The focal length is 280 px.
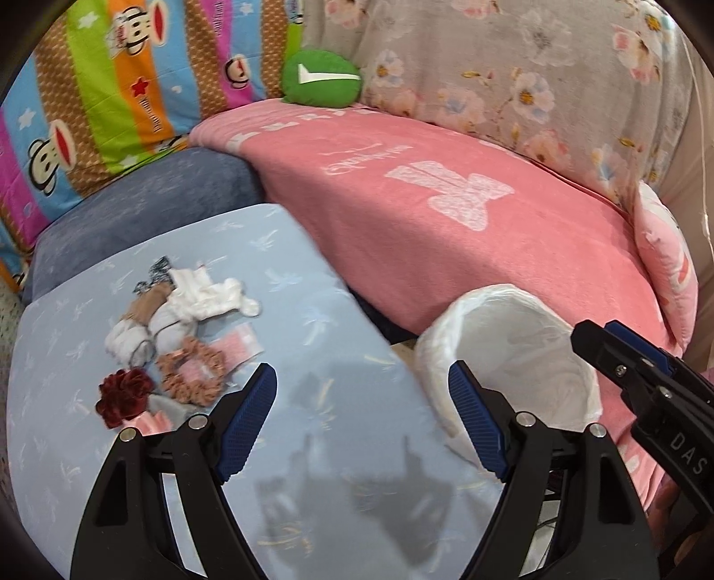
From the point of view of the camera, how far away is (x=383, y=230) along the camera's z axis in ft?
1.494

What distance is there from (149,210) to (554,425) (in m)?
0.866

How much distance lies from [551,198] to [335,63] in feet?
3.305

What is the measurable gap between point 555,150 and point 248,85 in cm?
113.5

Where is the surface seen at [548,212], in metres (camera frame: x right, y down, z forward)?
(0.410, -0.178, 0.488)

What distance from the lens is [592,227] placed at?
47.8 cm

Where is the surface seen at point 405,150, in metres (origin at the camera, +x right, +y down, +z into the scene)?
(0.104, -0.353, 0.612)

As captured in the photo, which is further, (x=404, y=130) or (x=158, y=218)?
(x=404, y=130)

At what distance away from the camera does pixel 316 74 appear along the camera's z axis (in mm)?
862

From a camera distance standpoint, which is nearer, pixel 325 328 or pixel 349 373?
pixel 349 373

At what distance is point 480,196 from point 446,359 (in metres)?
0.370

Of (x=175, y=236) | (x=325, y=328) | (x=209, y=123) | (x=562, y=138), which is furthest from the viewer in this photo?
(x=209, y=123)

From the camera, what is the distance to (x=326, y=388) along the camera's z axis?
0.251 meters

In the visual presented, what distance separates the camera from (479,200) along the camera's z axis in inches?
18.40

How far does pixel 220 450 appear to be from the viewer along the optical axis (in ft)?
0.207

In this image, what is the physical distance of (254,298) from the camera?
1.034 feet

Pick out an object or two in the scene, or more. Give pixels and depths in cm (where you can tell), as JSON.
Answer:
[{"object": "brown scrunchie", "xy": [192, 375], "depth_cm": 22.4}, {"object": "dark red scrunchie", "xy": [123, 397]}, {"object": "white cloth", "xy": [210, 296], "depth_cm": 28.4}]

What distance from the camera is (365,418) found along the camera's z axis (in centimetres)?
23.4
